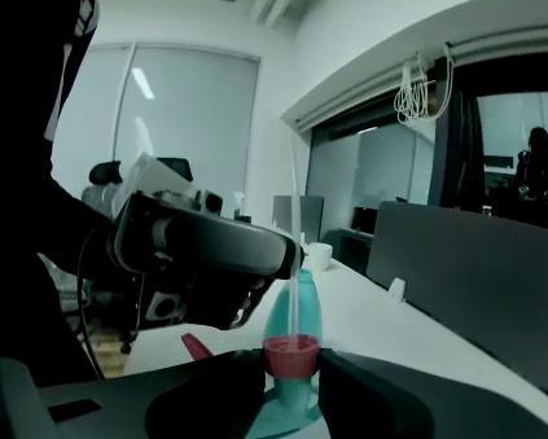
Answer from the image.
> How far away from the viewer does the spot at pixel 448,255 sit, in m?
0.313 m
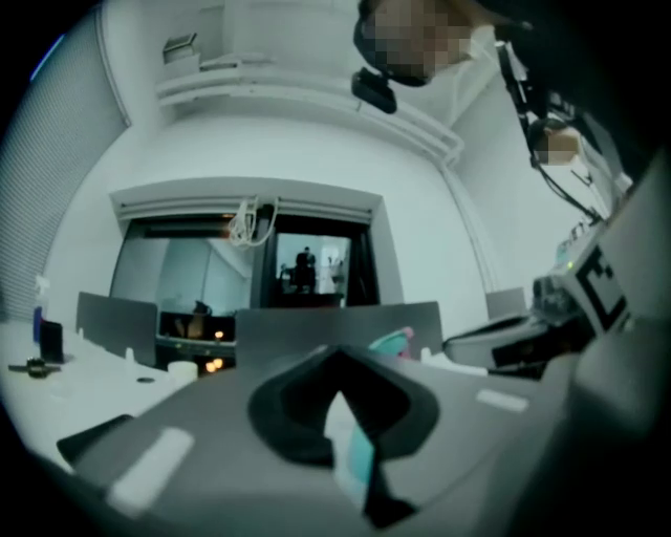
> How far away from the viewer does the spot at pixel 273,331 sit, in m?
0.460 m
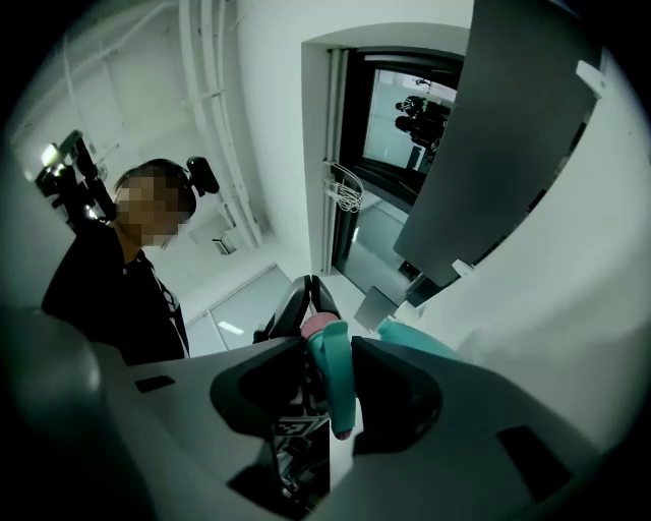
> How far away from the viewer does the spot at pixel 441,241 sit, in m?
0.389 m
